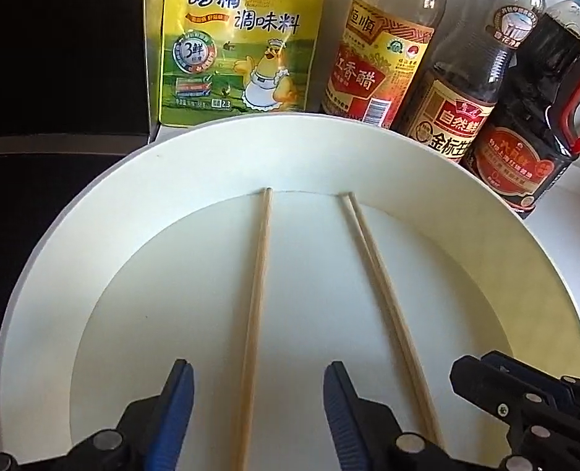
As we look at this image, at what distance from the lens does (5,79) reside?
8.47 inches

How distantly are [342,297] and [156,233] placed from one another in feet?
0.37

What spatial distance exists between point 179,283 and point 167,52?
19.6cm

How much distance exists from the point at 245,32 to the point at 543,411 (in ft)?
1.00

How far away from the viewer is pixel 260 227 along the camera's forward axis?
0.23 m

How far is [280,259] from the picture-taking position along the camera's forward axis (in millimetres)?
217

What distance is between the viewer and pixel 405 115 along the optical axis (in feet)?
1.00

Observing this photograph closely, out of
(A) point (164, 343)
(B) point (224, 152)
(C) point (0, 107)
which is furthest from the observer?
(C) point (0, 107)

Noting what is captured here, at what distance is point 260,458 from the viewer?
0.491ft

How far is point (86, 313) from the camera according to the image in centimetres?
16.8

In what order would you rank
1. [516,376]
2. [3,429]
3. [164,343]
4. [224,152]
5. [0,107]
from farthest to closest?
[0,107]
[224,152]
[164,343]
[516,376]
[3,429]

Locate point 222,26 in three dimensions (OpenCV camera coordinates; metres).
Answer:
(-0.050, -0.166, 0.264)

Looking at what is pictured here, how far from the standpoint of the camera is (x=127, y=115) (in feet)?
0.87

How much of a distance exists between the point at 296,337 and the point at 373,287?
59 millimetres

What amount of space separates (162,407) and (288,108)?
274 millimetres

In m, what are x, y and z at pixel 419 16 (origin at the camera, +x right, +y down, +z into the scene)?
(0.092, -0.154, 0.221)

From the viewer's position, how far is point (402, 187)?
243mm

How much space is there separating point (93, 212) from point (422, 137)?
25.4 cm

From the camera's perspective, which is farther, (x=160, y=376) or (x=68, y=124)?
(x=68, y=124)

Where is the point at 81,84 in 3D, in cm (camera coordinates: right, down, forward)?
(-15.0, -11.7, 23.5)

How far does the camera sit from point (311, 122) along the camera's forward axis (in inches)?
8.45

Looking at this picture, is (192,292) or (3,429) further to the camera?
(192,292)

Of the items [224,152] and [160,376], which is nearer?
[160,376]
